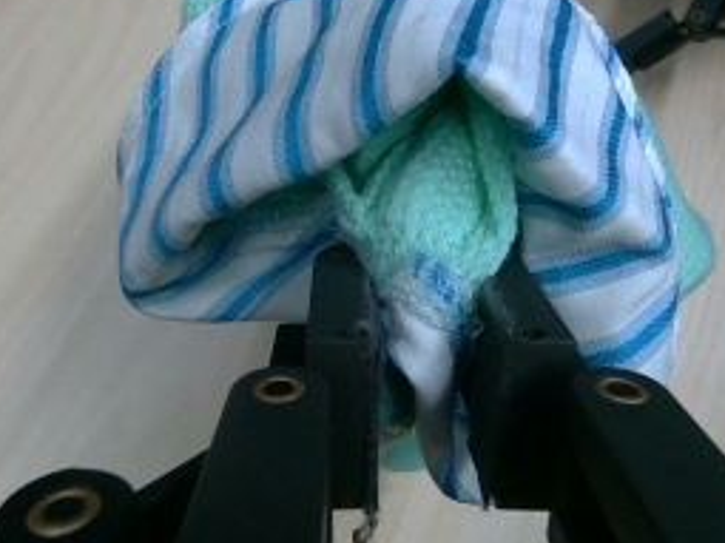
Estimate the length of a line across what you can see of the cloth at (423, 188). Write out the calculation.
Actual size ≈ 9.9 cm
Edges: (180, 41), (671, 338)
Size in the image = √((671 − 180)² + (338 − 41)²) = 574 px
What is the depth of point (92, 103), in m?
0.273
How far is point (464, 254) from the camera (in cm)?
9.0
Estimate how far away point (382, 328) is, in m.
0.089
